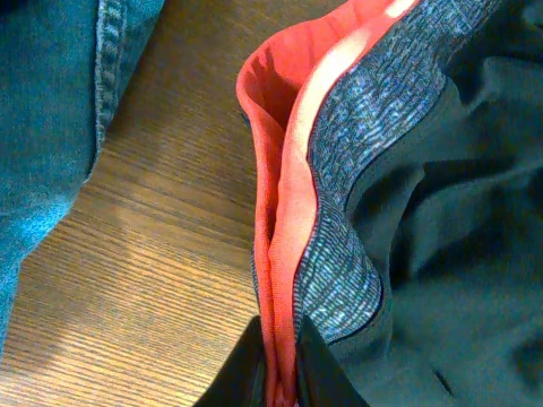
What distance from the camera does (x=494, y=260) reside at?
197 millimetres

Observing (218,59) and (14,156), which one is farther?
(218,59)

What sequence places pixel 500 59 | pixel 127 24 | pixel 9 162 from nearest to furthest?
1. pixel 9 162
2. pixel 127 24
3. pixel 500 59

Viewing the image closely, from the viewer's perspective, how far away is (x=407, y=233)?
0.195 m

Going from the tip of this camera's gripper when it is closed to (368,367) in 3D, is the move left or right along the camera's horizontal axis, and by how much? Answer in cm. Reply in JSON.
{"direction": "right", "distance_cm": 4.4}

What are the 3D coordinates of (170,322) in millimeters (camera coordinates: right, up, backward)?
(-47, -55, -171)

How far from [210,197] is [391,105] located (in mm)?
100

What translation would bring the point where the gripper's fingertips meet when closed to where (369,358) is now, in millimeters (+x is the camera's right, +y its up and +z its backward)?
(44, -40, -76)

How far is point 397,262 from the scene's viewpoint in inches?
7.60

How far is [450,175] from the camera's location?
0.205 meters

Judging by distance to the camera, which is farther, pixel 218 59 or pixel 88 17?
pixel 218 59

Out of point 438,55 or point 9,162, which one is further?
point 438,55

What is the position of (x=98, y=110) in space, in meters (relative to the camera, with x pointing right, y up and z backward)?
(-0.067, 0.036, -0.145)

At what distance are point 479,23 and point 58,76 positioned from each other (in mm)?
224

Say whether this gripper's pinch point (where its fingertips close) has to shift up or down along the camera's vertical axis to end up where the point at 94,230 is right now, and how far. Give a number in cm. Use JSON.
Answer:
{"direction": "up", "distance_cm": 2.2}

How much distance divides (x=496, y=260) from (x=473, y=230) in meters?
0.020

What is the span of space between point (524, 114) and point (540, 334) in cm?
12.8

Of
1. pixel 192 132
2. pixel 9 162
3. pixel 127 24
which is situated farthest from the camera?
pixel 192 132

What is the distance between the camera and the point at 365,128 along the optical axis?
0.573 ft

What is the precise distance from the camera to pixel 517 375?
0.201 m

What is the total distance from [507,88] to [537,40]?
0.038 metres

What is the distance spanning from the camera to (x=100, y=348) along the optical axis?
0.535ft

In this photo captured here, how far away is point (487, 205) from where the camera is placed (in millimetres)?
210

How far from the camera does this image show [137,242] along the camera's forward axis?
17.0 cm

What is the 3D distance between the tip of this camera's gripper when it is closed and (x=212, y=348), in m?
0.091

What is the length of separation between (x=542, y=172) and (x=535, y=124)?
0.095 ft

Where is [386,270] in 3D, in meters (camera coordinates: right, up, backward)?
(0.059, -0.034, -0.186)
